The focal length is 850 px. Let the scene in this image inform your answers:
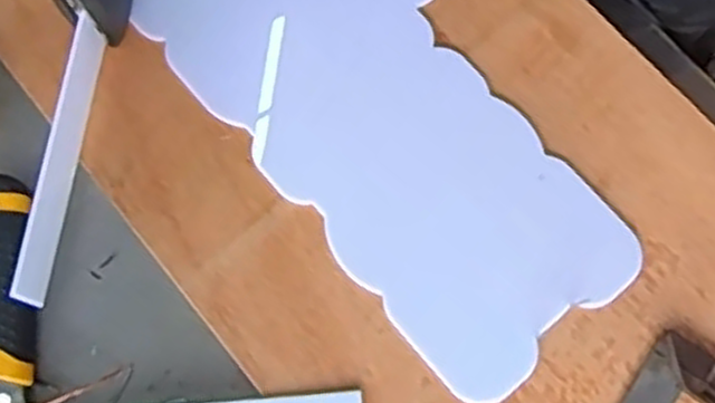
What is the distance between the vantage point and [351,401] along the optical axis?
1.720 ft

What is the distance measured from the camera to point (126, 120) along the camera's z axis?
1.839ft

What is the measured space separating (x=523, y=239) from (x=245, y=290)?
0.180 metres

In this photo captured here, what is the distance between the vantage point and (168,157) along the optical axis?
0.561 meters

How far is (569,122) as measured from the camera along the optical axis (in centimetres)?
57.5

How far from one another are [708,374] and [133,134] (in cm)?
39.2

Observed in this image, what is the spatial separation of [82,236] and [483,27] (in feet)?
0.999

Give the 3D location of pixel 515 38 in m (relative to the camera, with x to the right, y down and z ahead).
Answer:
(0.107, -0.112, 0.585)

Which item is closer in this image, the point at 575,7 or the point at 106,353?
the point at 106,353

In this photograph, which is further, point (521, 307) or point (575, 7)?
point (575, 7)

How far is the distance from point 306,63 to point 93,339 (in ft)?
0.757

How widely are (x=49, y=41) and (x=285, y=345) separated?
0.262 meters

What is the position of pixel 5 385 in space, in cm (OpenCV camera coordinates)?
(-22.0, 11.5, 52.0)

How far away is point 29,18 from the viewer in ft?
1.854

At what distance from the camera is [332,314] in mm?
538

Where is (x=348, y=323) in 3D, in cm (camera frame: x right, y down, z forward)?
(-0.7, 7.6, 53.7)

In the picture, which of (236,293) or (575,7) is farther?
(575,7)

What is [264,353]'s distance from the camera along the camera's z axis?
0.532 m

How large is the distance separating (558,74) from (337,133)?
156 mm

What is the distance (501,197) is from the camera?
0.559 m

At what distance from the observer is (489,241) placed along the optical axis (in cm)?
55.0
